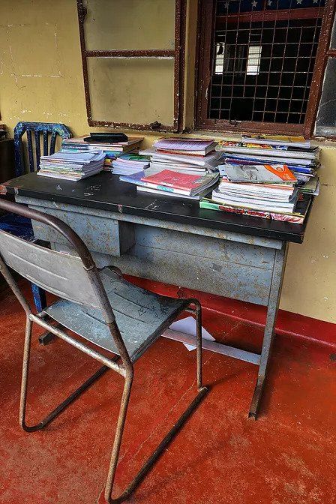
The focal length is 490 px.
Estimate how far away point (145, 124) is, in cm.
208.8
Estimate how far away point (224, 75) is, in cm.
202.7
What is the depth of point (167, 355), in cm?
199.4
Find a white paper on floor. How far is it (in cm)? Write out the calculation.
Position in the image: (190, 330)
Endpoints: (173, 322), (214, 340)
Apparent size = √((214 - 173)² + (340 - 322)²) = 45 px
Actual size ≈ 19.5 cm
Depth = focal length × actual size / apparent size = 490 × 19.5 / 45 = 212.3 cm
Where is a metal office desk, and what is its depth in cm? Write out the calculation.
Position in the image: (171, 244)
Endpoints: (13, 179), (279, 292)
Apparent size = √((279 - 13)² + (292 - 179)²) = 289 px
Actual size ≈ 97.5 cm
Depth = focal length × actual size / apparent size = 490 × 97.5 / 289 = 165.3 cm
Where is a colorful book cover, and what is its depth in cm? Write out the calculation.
Position in the image: (259, 213)
Endpoints: (199, 205), (305, 216)
Apparent size = √((305 - 199)² + (216 - 205)²) = 107 px
Actual size ≈ 31.4 cm
Depth = focal length × actual size / apparent size = 490 × 31.4 / 107 = 143.8 cm
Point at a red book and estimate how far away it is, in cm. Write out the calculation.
Position in the image: (178, 180)
Endpoints: (142, 178), (211, 180)
Apparent size = √((211 - 142)² + (180 - 178)²) = 69 px
Actual size ≈ 23.1 cm
Depth = focal length × actual size / apparent size = 490 × 23.1 / 69 = 164.0 cm
